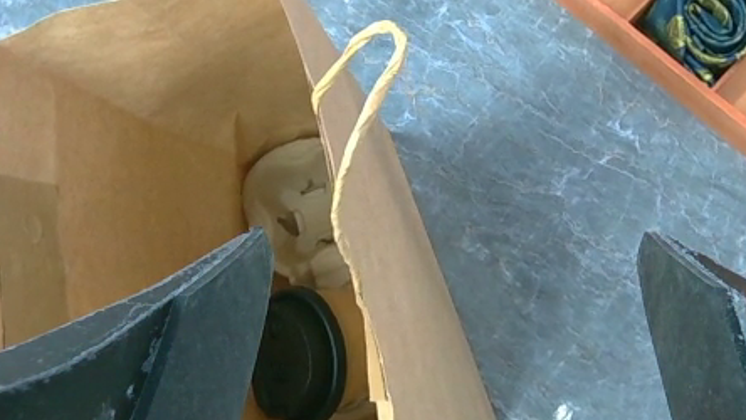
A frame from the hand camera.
how far ahead along the gripper direction is the brown paper bag near (131, 108)
A) 17.6 cm B) 9.1 cm C) 34.1 cm D) 66.0 cm
A
How far must the arm move sideways so the gripper is aligned with the brown paper bag near (131, 108)?
A) 18.0 cm to the right B) 18.0 cm to the left
B
